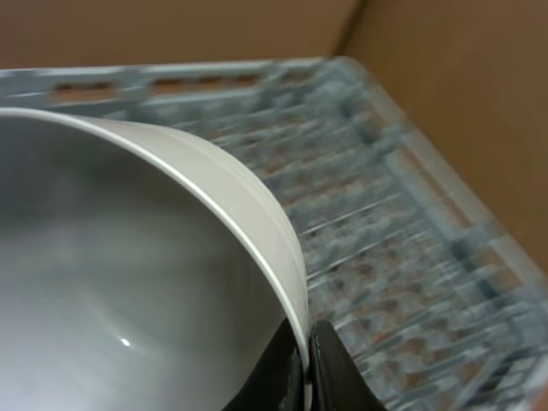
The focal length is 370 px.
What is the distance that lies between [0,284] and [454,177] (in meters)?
0.564

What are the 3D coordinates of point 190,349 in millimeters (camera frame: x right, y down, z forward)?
(-32, 56, 147)

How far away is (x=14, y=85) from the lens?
35.4 cm

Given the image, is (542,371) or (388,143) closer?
(542,371)

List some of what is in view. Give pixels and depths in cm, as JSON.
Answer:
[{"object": "grey dishwasher rack", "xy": [400, 230], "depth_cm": 50.5}, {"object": "white bowl", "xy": [91, 250], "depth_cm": 14.2}]

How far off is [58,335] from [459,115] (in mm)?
564

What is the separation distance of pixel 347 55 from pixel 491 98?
0.278m

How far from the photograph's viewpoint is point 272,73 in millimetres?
542

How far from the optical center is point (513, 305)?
426 mm

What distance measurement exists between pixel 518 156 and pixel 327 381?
0.543 m

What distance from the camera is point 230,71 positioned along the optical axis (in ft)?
1.616

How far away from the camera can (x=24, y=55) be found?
16.71 inches

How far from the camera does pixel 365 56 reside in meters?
0.642

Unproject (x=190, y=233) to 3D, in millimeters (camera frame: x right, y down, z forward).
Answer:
(-31, 11, 144)

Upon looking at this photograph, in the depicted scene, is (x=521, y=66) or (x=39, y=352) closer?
(x=39, y=352)

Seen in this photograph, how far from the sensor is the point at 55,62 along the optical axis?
446 mm

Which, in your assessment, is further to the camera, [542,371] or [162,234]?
[542,371]

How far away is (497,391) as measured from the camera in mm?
359
